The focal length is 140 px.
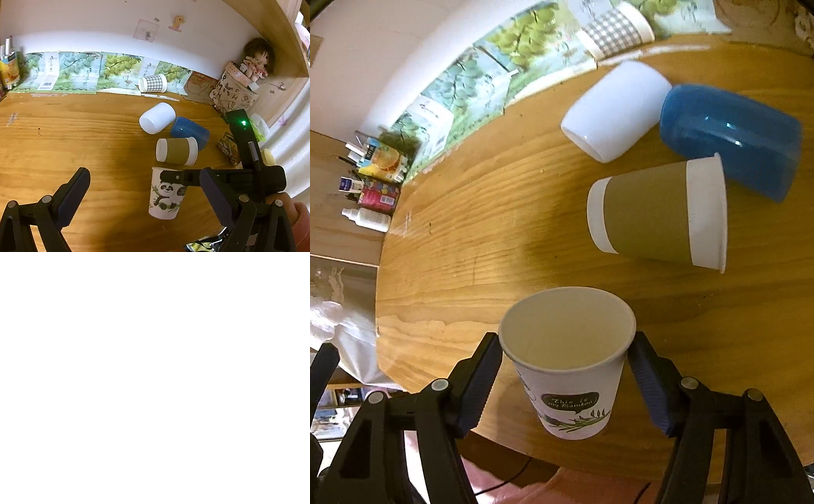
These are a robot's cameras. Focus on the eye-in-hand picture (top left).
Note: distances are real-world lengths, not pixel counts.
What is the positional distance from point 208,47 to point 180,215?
0.561 meters

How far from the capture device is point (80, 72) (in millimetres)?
428

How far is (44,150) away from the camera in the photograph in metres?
0.234

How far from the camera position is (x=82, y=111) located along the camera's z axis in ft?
1.117

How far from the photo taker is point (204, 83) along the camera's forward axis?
61.1cm

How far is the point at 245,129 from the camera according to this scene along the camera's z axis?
14.3cm

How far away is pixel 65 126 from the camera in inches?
11.56

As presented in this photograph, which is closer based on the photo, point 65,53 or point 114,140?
point 114,140

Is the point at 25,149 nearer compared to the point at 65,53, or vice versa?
the point at 25,149

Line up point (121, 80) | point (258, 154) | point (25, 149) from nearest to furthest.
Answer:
point (258, 154)
point (25, 149)
point (121, 80)

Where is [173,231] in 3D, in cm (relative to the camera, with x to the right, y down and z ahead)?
(4.1, 20.8, 22.2)

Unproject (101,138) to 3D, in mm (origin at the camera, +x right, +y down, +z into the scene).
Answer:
(-123, 29, 310)

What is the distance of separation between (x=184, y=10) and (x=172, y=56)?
18.6cm

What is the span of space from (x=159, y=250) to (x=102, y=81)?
1.666 feet

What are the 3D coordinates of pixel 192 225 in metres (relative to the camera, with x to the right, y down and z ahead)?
(0.086, 0.212, 0.242)

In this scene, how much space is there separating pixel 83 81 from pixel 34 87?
17.8 cm

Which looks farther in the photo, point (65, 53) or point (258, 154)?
point (65, 53)

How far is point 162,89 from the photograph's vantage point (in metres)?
0.484

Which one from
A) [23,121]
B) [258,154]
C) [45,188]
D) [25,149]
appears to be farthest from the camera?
[23,121]

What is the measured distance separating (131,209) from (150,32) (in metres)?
0.486

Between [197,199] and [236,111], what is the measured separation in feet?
0.755

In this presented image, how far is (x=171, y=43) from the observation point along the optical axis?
43.5 cm

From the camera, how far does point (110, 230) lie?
19.0cm
